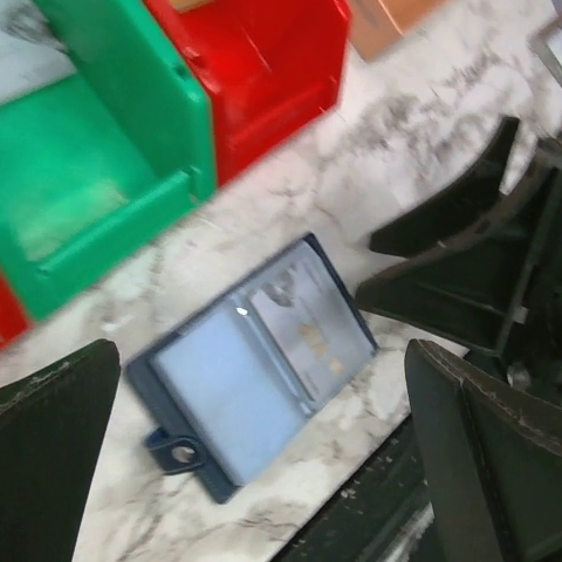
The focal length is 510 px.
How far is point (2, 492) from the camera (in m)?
0.086
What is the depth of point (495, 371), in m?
0.451
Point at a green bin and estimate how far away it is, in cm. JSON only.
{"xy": [74, 170], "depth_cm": 28.1}
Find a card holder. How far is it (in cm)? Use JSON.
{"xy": [237, 377], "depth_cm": 30.8}
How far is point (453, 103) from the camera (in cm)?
46.7
